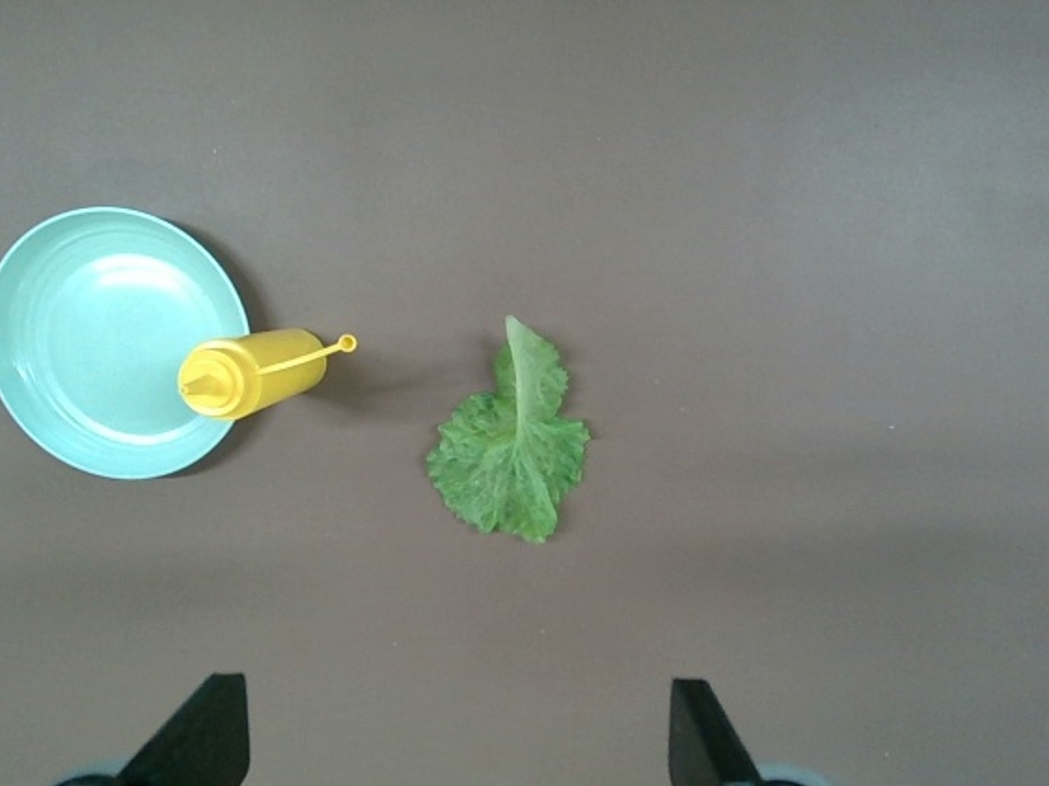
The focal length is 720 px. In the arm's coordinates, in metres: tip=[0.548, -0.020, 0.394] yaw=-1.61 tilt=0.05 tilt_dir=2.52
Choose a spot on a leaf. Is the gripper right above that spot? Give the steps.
Leaf: pixel (505, 459)
Spot straight below the gripper: (509, 430)
Offset right in the image ≈ -0.003 m
Offset up in the image ≈ -0.021 m
Image right, in the arm's axes = (cos(yaw), sin(yaw)) = (cos(-1.61), sin(-1.61)) = (-0.039, -0.999)
Image up, in the arm's axes = (-sin(yaw), cos(yaw)) = (0.999, -0.039)
Move = offset right · image right + offset up · image up = -0.003 · (-0.039, -0.999) + (-0.021) · (0.999, -0.039) = (-0.021, 0.004) m
Target = tip + move = (0.548, -0.020) + (-0.021, 0.004) = (0.527, -0.016) m
Length of the move = √((-0.021)² + 0.004²) = 0.021 m
Lined up (within 0.02 m)? 0.021 ≥ 0.02, so no
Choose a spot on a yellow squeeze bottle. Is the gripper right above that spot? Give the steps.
Yellow squeeze bottle: pixel (233, 375)
Spot straight below the gripper: (509, 430)
Offset right in the image ≈ -0.149 m
Offset up in the image ≈ 0.055 m
Image right, in the arm's axes = (cos(yaw), sin(yaw)) = (cos(-1.61), sin(-1.61)) = (-0.039, -0.999)
Image up, in the arm's axes = (-sin(yaw), cos(yaw)) = (0.999, -0.039)
Move = offset right · image right + offset up · image up = -0.149 · (-0.039, -0.999) + 0.055 · (0.999, -0.039) = (0.061, 0.147) m
Target = tip + move = (0.548, -0.020) + (0.061, 0.147) = (0.609, 0.127) m
Length of the move = √(0.061² + 0.147²) = 0.159 m
Lined up (within 0.02 m)? 0.159 ≥ 0.02, so no
